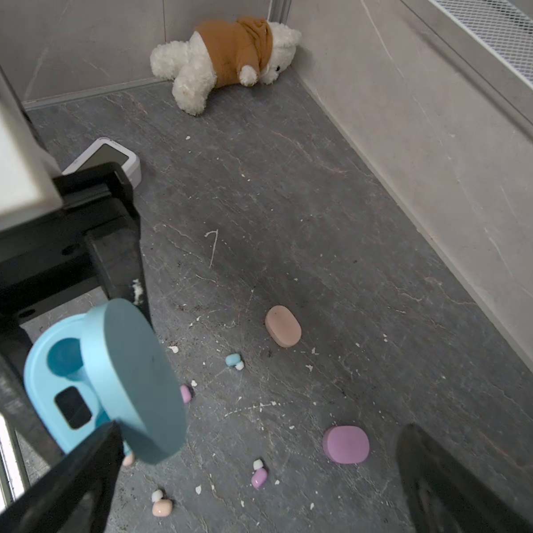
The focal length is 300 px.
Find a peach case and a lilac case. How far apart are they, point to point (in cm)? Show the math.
Peach case: at (283, 325), depth ~ 43.7 cm
Lilac case: at (345, 444), depth ~ 38.9 cm
Difference across the image ~ 15.7 cm
Depth difference = 43.7 - 38.9 = 4.8 cm
Distance = sqrt(difference across the image**2 + depth difference**2) = sqrt(15.7**2 + 4.8**2) = 16.4 cm
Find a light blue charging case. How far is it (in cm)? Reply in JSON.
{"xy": [62, 369], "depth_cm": 11.7}
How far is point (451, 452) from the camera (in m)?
0.439
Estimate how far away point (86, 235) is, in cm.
12.8
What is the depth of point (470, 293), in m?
0.568
